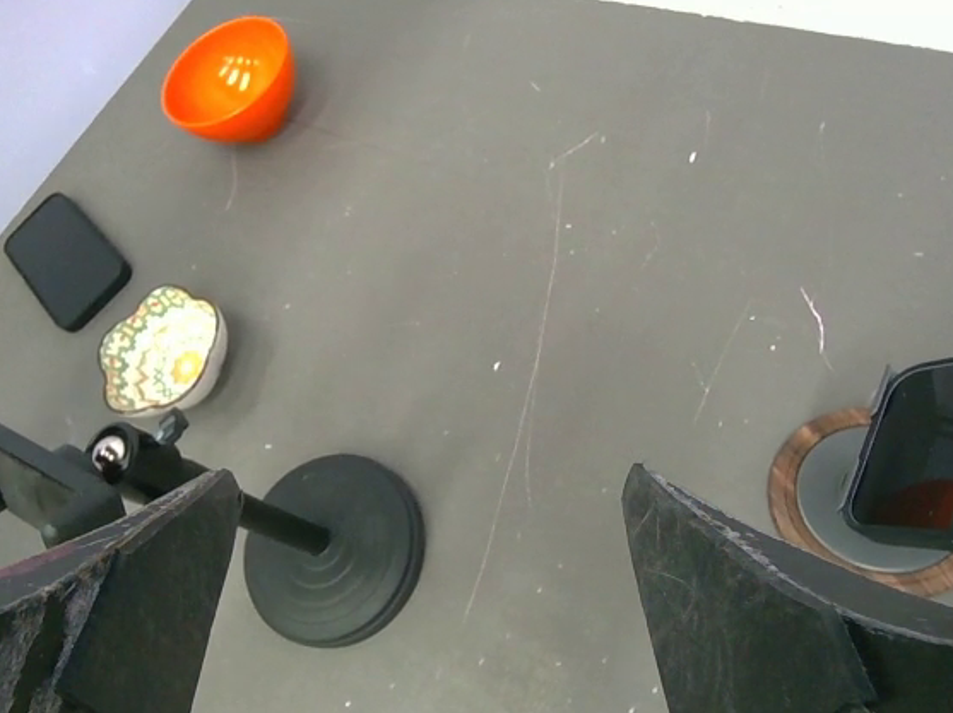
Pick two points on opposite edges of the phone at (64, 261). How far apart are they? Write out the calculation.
True size: about 7.7 cm
Endpoints: (32, 291), (99, 231)
Size in the image = sqrt((99 - 32)^2 + (291 - 231)^2) = 90 px
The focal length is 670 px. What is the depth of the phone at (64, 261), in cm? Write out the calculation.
Depth = focal length * true size / size in the image = 670 * 7.7 / 90 = 57.3 cm
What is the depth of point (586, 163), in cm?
45.4
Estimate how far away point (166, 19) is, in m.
0.72
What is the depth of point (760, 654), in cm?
8.7
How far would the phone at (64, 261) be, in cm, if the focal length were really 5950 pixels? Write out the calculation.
Depth = focal length * true size / size in the image = 5950 * 7.7 / 90 = 509.1 cm
